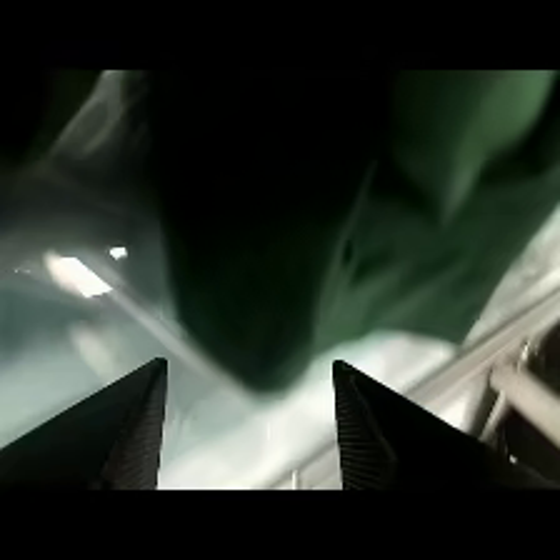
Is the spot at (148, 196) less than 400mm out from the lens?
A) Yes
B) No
A
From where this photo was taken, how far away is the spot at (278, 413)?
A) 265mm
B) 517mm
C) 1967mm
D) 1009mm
A
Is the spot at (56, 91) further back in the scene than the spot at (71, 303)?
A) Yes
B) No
B
